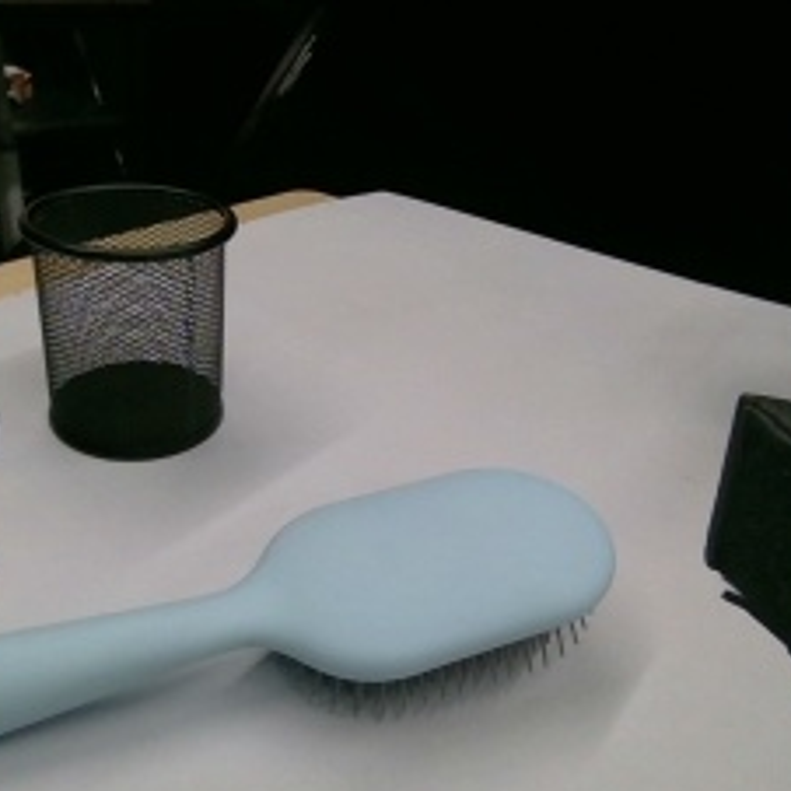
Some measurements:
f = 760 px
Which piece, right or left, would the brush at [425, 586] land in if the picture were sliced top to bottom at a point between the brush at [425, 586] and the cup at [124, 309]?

right

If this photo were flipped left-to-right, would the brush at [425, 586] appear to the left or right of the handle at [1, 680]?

left

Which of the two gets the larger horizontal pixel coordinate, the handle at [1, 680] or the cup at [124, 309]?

the cup

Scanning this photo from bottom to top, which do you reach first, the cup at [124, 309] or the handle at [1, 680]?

the handle

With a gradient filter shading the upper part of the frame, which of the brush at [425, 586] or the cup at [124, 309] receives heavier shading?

the cup

